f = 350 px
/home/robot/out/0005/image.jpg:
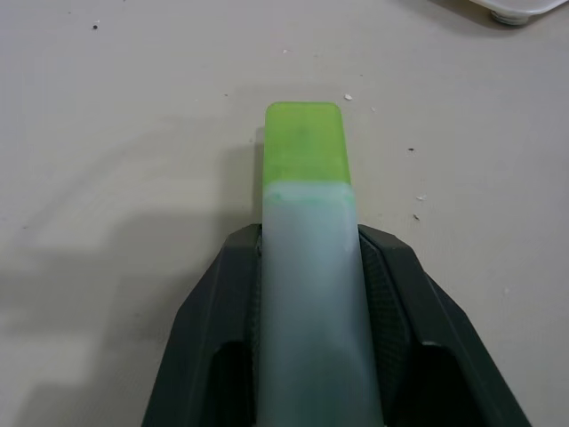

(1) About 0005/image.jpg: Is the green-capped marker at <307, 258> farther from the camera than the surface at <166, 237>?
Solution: No.
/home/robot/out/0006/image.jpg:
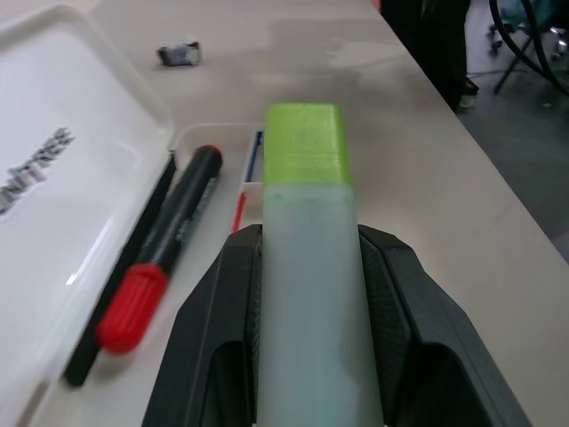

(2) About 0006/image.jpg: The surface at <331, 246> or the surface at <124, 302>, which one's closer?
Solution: The surface at <331, 246>.
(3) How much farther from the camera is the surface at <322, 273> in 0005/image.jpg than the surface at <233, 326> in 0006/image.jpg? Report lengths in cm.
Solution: 2.1 cm.
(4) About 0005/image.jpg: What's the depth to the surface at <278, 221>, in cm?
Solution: 9.1 cm.
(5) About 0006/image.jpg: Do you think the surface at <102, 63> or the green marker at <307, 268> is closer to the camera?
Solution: The green marker at <307, 268>.
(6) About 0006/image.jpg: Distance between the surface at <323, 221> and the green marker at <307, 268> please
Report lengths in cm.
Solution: 1.4 cm.
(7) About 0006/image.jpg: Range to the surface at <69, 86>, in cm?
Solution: 17.5 cm.
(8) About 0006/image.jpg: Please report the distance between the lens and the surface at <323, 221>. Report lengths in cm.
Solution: 9.0 cm.
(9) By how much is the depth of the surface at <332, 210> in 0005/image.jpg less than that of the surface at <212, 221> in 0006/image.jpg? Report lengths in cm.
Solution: 10.9 cm.
